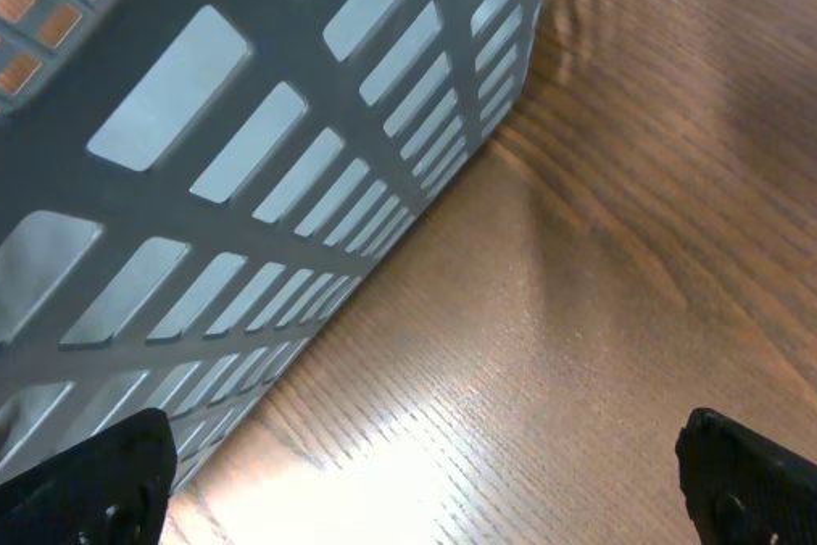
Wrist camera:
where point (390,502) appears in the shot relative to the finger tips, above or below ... below
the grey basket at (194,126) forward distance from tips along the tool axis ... 1.0 centimetres
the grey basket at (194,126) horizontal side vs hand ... left
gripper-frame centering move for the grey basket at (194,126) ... left: 3.4 centimetres and up: 5.5 centimetres
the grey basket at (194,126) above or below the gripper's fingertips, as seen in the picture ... above
